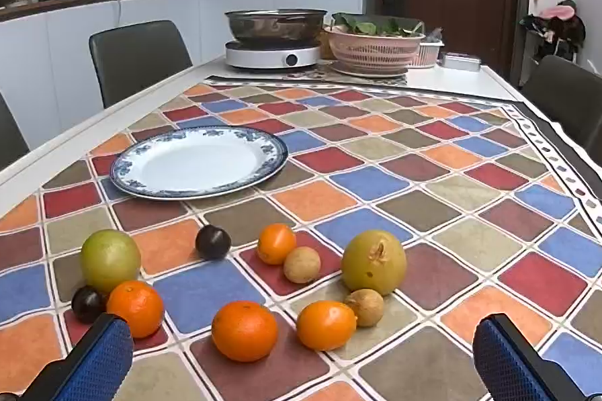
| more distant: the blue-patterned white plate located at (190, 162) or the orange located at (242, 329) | the blue-patterned white plate |
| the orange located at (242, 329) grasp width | 3.8 centimeters |
